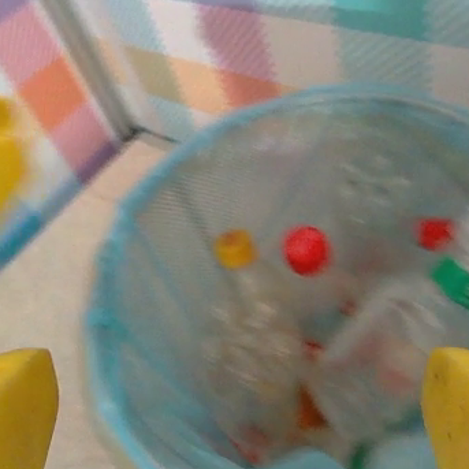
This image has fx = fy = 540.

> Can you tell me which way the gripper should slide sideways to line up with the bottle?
right
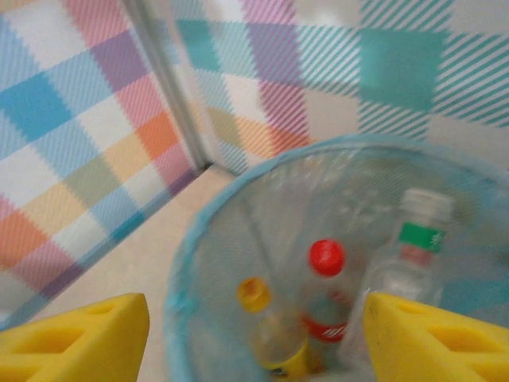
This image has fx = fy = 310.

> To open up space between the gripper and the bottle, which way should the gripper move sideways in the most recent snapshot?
left
